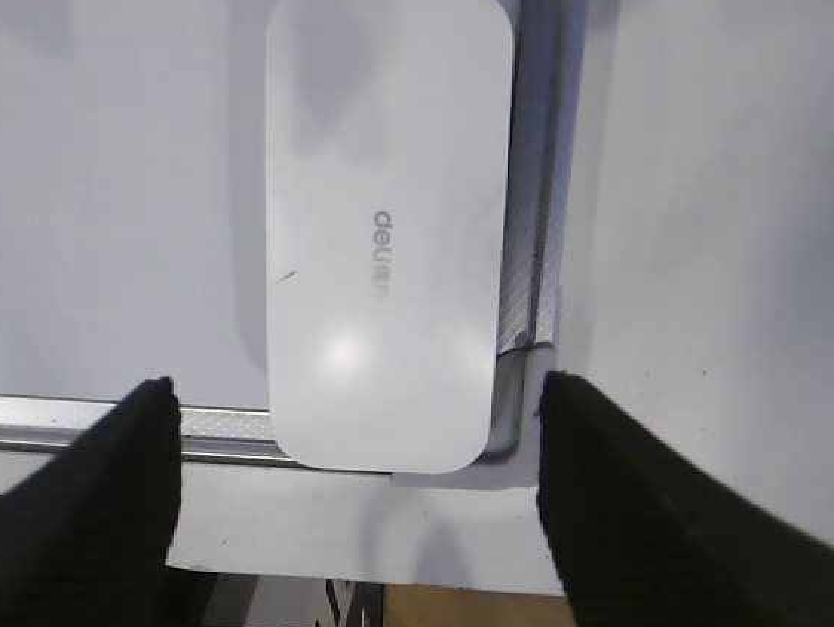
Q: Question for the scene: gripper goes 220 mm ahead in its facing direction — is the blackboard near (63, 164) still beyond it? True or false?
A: false
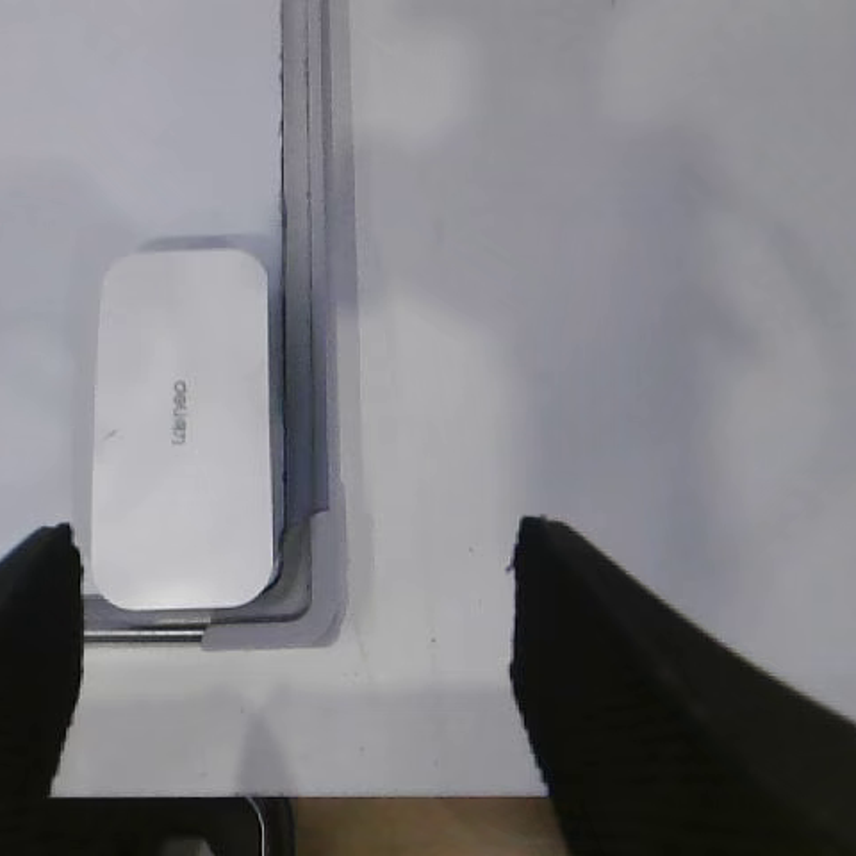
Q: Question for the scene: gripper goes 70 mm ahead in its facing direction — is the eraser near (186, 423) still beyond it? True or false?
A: true
